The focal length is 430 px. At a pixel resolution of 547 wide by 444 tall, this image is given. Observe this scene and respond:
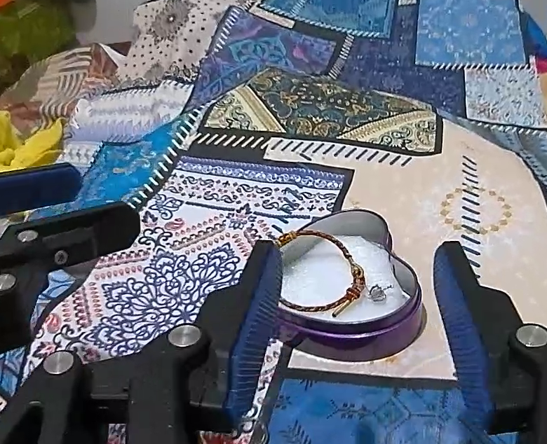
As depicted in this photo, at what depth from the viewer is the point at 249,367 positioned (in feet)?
0.285

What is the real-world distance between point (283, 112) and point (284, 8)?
0.431m

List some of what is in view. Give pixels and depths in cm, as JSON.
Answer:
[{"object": "tin", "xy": [360, 332], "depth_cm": 22.3}, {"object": "small silver charm", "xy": [379, 291], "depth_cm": 24.8}]

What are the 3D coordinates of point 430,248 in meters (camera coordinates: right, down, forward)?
(0.108, 0.021, 0.287)

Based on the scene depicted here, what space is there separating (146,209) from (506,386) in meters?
0.348

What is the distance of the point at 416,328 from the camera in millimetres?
237

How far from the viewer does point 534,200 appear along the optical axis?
29.7 cm

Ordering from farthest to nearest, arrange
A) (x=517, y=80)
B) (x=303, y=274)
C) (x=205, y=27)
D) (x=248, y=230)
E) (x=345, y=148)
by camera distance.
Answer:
(x=205, y=27) → (x=517, y=80) → (x=345, y=148) → (x=248, y=230) → (x=303, y=274)

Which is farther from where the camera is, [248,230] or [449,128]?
[449,128]

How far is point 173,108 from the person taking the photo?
606 millimetres

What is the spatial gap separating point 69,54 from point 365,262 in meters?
1.201

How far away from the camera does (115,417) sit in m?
0.076

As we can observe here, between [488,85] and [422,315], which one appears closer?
[422,315]

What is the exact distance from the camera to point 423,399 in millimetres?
205

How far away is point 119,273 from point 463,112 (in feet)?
1.632

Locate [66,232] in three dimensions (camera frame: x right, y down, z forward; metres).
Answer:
(-0.073, 0.006, 0.141)

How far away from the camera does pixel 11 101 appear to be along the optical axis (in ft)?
3.606

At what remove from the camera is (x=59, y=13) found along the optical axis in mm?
1560
